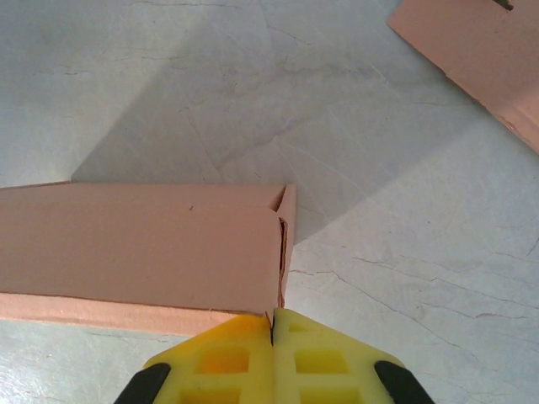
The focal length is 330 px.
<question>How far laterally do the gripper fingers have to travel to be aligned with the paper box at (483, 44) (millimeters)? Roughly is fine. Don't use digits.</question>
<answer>right by one hundred eight millimetres</answer>
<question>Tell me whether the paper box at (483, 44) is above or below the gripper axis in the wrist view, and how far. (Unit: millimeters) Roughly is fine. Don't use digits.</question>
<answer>up by seventy-one millimetres</answer>
